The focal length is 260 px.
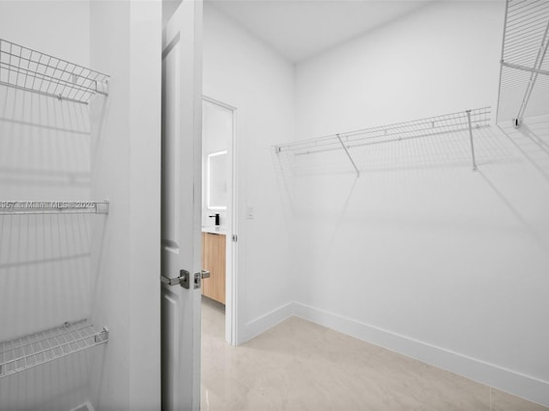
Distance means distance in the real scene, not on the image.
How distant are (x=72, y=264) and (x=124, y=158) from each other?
71 centimetres

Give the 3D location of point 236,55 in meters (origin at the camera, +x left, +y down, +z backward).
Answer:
(0.32, -1.26, -2.23)

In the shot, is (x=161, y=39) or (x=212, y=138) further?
(x=212, y=138)

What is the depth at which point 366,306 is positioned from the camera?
231 cm

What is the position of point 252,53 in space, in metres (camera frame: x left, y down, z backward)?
(0.19, -1.36, -2.37)

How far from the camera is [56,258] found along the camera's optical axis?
1299mm

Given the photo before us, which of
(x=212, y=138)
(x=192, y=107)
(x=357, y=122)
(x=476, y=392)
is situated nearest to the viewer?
(x=192, y=107)

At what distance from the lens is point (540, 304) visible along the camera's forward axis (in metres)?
1.58

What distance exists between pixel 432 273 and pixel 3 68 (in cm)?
267

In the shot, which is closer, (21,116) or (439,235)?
(21,116)

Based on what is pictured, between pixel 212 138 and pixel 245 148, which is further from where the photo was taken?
pixel 212 138

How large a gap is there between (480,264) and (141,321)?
2062mm

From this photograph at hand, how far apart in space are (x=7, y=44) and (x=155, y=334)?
1.37 metres

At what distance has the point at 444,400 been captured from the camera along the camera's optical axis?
1.59m

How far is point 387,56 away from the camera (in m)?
2.20

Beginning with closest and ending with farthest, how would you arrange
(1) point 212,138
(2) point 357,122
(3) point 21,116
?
(3) point 21,116, (2) point 357,122, (1) point 212,138

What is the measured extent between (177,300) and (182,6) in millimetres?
1199

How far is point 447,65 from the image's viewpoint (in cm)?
190

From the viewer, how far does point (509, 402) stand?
1.58 metres

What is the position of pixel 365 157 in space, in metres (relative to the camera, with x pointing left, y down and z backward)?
(-0.81, -0.42, -2.31)

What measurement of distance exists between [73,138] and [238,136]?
3.88 ft

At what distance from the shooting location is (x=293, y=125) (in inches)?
112

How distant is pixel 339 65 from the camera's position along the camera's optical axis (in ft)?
8.18
